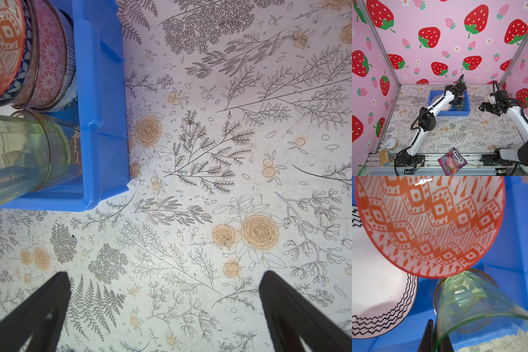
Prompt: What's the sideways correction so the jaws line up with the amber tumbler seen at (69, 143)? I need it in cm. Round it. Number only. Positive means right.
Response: -11

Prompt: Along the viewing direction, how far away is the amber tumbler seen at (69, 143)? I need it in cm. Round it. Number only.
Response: 23

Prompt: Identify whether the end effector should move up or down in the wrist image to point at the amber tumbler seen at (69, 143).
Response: up

